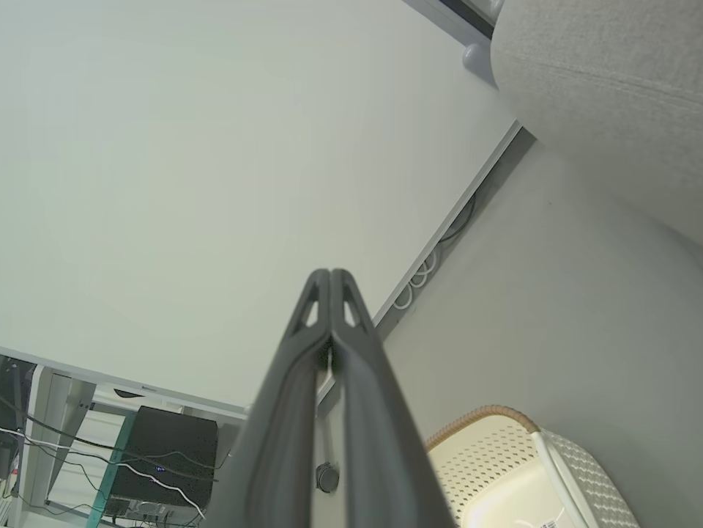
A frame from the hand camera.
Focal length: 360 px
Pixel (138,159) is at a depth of 0.584 m.
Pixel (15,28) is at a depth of 0.458 m.
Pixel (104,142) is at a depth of 0.560 m.
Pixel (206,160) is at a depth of 0.607 m.
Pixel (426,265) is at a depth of 0.899 m.
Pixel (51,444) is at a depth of 0.975 m.
